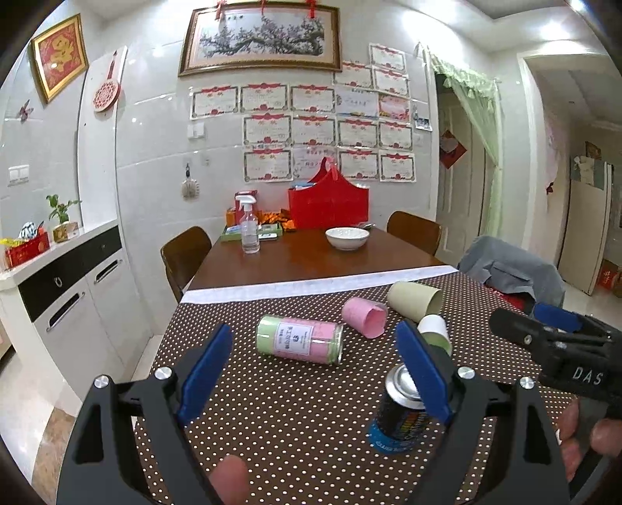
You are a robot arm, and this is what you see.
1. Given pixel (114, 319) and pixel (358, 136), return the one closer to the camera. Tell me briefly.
pixel (114, 319)
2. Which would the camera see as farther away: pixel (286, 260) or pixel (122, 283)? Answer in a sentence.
The farther one is pixel (122, 283).
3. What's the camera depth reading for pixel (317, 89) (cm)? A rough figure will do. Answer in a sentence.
It's about 114 cm away.
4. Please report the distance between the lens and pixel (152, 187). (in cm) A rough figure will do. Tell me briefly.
112 cm or so.
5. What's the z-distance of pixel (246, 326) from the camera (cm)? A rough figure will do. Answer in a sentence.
Pixel (246, 326) sits about 46 cm away.
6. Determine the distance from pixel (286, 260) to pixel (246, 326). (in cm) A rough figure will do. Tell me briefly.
Around 37 cm, point to point.
